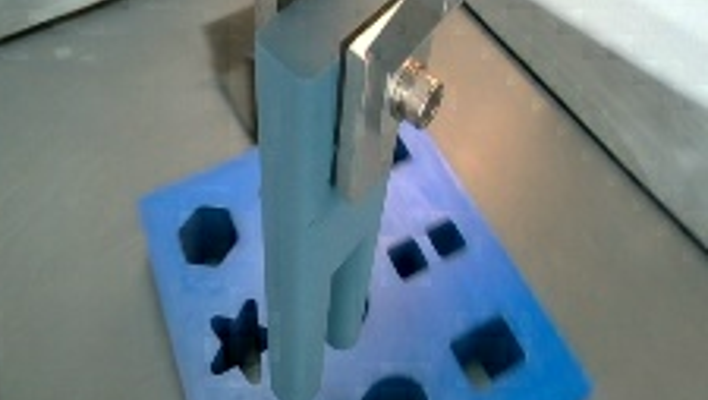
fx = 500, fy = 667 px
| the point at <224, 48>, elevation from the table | 0.020 meters |
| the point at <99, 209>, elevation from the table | 0.000 meters |
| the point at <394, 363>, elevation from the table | 0.050 meters |
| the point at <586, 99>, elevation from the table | 0.015 meters |
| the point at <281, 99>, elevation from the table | 0.246 meters |
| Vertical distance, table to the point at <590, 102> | 0.015 meters |
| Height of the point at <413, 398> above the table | 0.033 meters |
